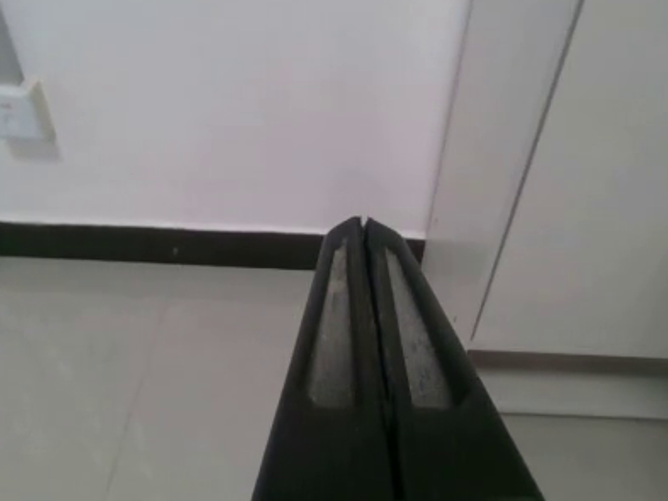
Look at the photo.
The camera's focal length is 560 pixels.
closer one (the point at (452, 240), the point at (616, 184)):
The point at (616, 184).
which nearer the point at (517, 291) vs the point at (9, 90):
The point at (517, 291).
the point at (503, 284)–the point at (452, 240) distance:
13.4 centimetres.
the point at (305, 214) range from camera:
81.4 centimetres.
